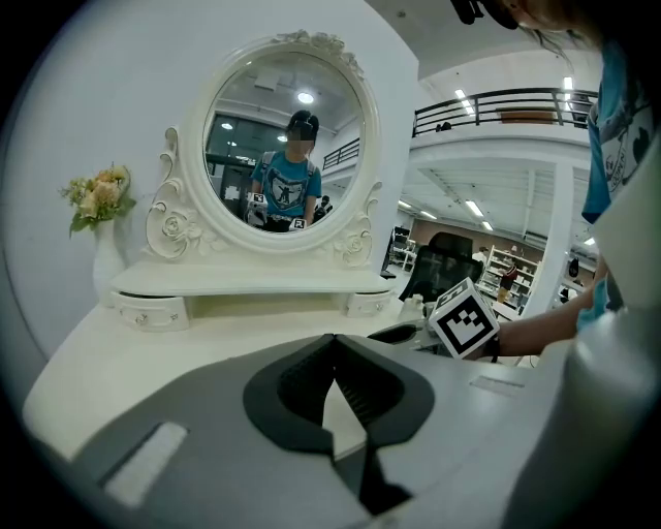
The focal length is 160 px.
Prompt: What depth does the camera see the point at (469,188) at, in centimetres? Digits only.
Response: 259.3

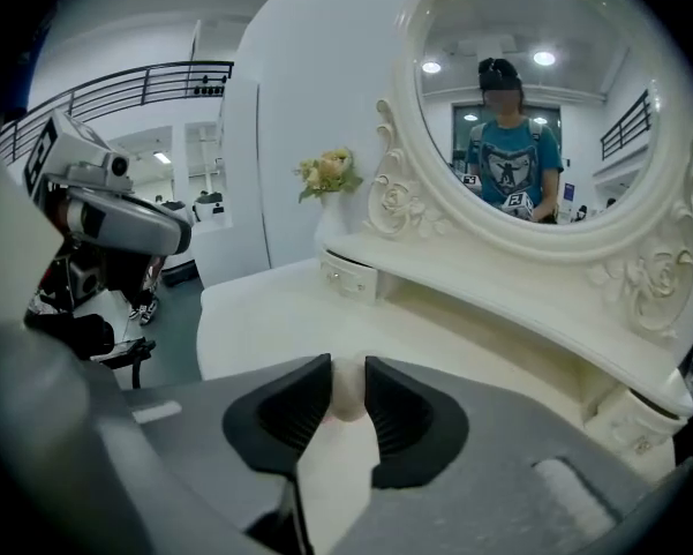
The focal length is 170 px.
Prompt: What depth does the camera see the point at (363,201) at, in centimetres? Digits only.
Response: 46.1

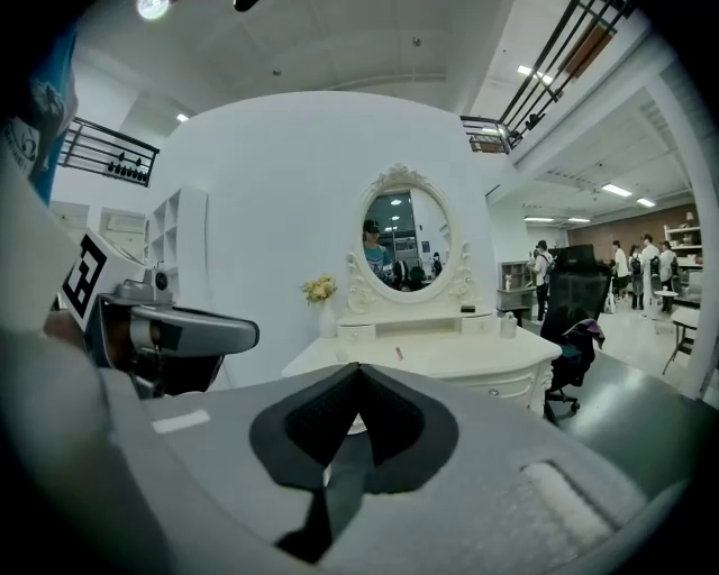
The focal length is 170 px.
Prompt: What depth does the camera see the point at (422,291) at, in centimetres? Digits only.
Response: 79.9

